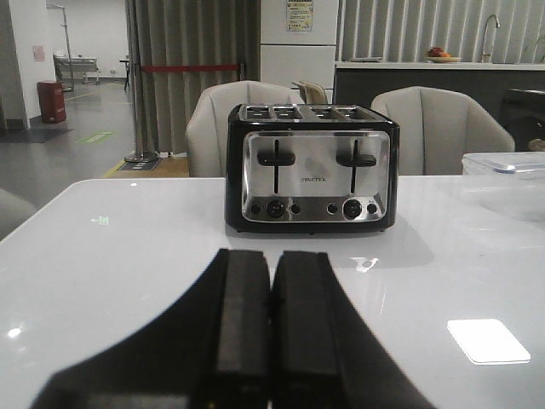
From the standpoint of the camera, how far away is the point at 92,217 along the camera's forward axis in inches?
27.73

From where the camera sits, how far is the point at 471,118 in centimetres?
149.5

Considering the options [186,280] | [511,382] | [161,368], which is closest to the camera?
[161,368]

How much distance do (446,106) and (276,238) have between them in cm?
113.8

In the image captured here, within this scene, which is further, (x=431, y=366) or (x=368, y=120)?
(x=368, y=120)

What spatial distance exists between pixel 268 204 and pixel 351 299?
19.9cm

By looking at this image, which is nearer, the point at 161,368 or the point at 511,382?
the point at 161,368

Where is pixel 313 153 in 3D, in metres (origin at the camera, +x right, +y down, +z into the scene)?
(0.060, -0.047, 0.612)

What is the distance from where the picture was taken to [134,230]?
25.92 inches

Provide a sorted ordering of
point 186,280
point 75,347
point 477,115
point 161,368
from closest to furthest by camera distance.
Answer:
1. point 161,368
2. point 75,347
3. point 186,280
4. point 477,115

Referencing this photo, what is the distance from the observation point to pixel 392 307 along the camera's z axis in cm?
46.8

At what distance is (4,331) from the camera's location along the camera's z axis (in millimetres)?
418

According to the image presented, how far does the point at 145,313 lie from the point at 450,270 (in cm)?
38.4

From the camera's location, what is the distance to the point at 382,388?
65 millimetres

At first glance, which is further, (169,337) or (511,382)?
(511,382)

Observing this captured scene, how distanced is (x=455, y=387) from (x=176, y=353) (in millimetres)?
366

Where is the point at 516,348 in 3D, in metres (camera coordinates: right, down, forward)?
(0.235, 0.158, 0.406)

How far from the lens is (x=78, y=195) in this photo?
2.653 ft

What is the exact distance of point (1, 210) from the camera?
0.671 metres

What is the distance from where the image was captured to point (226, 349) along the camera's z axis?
75 millimetres

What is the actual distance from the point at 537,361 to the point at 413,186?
55.1cm

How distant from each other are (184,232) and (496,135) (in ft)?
4.017

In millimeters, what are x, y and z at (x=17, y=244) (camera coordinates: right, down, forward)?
(-368, 86, 607)
